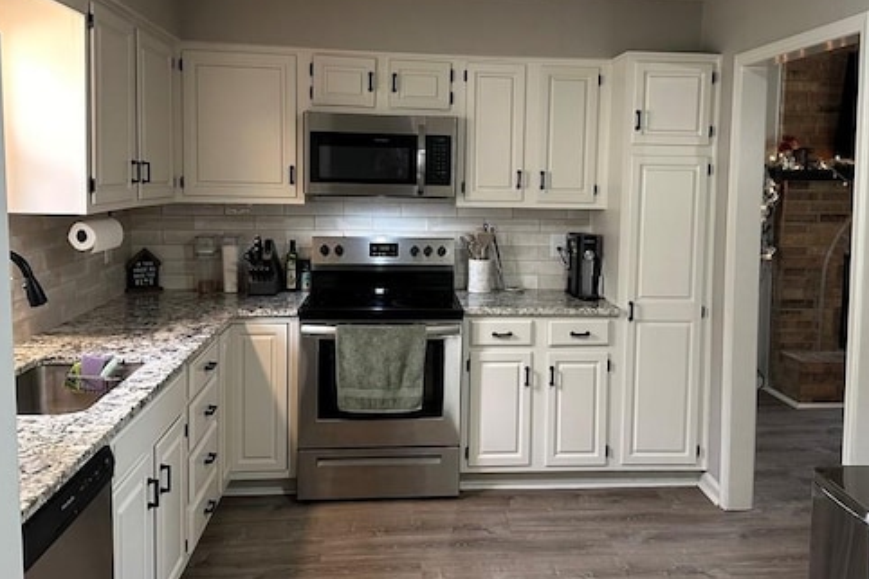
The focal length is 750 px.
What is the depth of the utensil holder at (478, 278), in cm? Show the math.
Opposite edges: (479, 258), (479, 294)
Physical size ~ 18.5 cm
Size in the image = 294 - 258 = 36 px
Depth = focal length * physical size / size in the image = 750 * 18.5 / 36 = 385.4 cm
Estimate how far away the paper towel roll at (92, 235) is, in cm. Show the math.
Opposite edges: (67, 239), (124, 232)
Physical size ~ 20.4 cm
Size in the image = sqrt((124 - 67)**2 + (239 - 232)**2) = 57 px
Depth = focal length * physical size / size in the image = 750 * 20.4 / 57 = 268.4 cm
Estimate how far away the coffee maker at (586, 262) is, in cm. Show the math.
Opposite edges: (584, 232), (584, 301)
Physical size ~ 35.7 cm
Size in the image = 301 - 232 = 69 px
Depth = focal length * physical size / size in the image = 750 * 35.7 / 69 = 388.0 cm
